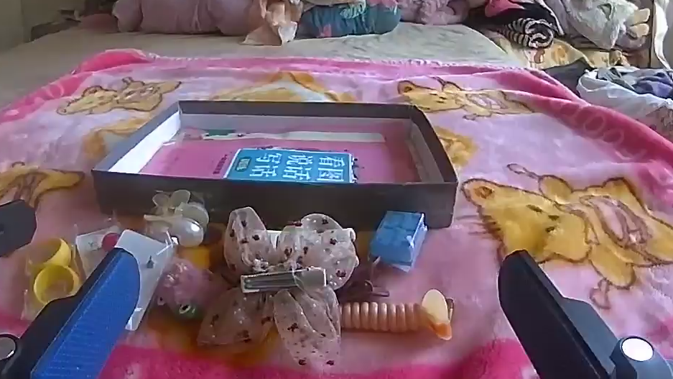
- teleop here, will the small blue box seen at x=397, y=241 fit between the pads at 22 mm open?
A. No B. Yes
- A
- The dark box seen at x=122, y=182 and the small blue box seen at x=397, y=241: which one is nearer to the camera?
A. the dark box B. the small blue box
- B
- Estimate how far the dark box seen at x=122, y=182 lies from the small blue box seen at x=397, y=241 in the physical scene.
A. 222 mm B. 110 mm
- A
